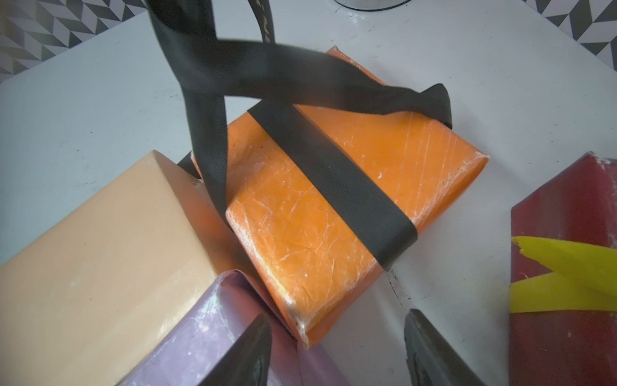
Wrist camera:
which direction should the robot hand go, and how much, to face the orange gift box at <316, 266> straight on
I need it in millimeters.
left 2; up 6

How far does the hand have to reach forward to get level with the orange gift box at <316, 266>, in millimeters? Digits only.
25

